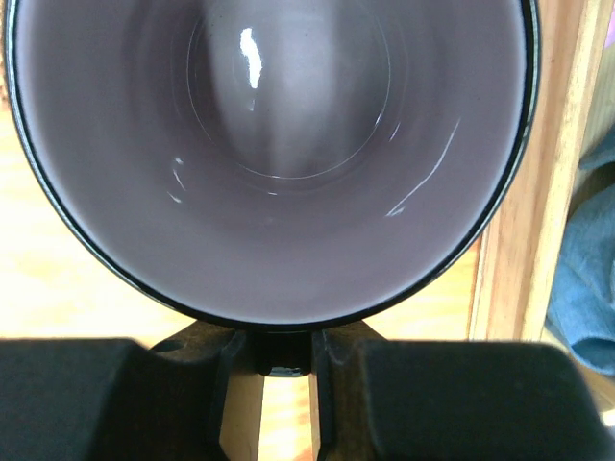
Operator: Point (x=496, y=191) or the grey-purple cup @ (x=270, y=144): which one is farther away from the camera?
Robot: grey-purple cup @ (x=270, y=144)
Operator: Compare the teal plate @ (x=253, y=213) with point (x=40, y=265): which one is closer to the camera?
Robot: Not in this picture
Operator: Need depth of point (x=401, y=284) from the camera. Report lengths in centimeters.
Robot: 8.4
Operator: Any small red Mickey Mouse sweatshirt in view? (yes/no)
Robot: No
